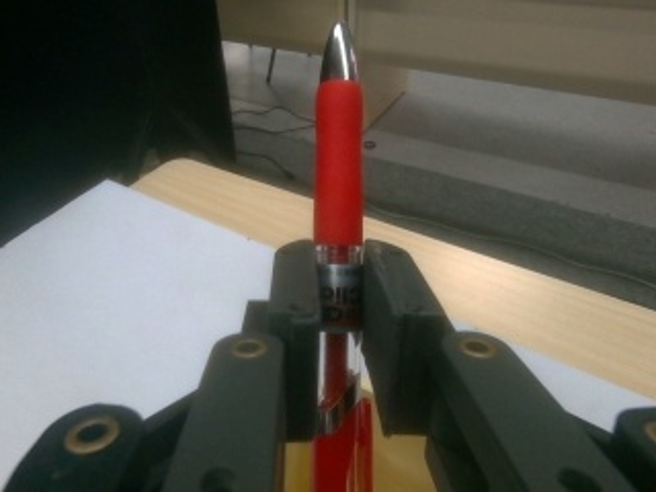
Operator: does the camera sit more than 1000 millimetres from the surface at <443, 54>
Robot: yes
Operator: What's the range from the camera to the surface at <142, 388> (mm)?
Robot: about 286 millimetres
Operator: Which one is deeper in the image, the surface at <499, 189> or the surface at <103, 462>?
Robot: the surface at <499, 189>
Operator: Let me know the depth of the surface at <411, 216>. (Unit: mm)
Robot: about 1606 millimetres
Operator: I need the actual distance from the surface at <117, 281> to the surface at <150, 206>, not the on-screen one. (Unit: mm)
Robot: about 103 millimetres
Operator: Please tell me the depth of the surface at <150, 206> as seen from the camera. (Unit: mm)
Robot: about 432 millimetres
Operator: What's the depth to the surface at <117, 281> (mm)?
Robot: about 356 millimetres
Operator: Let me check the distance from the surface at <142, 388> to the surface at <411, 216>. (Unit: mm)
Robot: about 1398 millimetres
